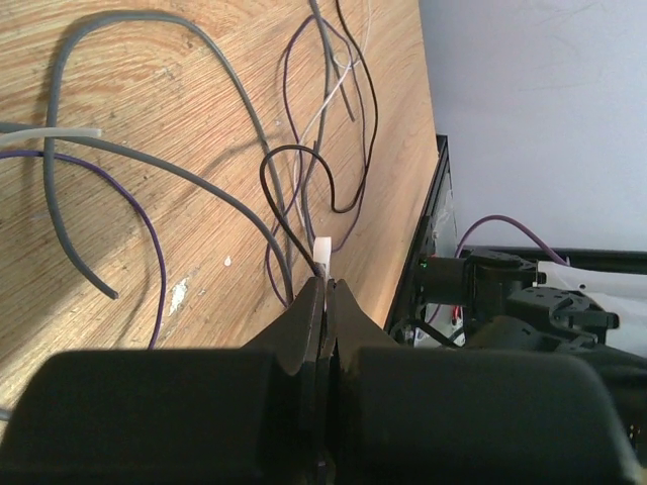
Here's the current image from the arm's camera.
Q1. Seen from the camera, which is farther off, point (104, 304) or point (303, 448)?
A1. Farther: point (104, 304)

Q2. Of point (121, 228) and point (217, 22), which one is farther from the camera?
A2. Point (217, 22) lies farther out.

Q3. Distance, point (104, 304) to point (121, 228)?
A3. Roughly 29 mm in a straight line.

Q4. depth from camera for point (244, 147)
A4. Roughly 214 mm.

Q5. What depth would a depth sensor at the camera report for point (204, 225)?
A5. It's 189 mm away.

Q6. How distant is point (303, 448) from point (204, 225)?
A6. Close to 139 mm.

Q7. What depth does the camera see point (406, 328) at?
A7. Looks like 481 mm.

Q8. Straight-line distance, point (406, 328) to point (217, 22)?
A8. Straight line: 389 mm.

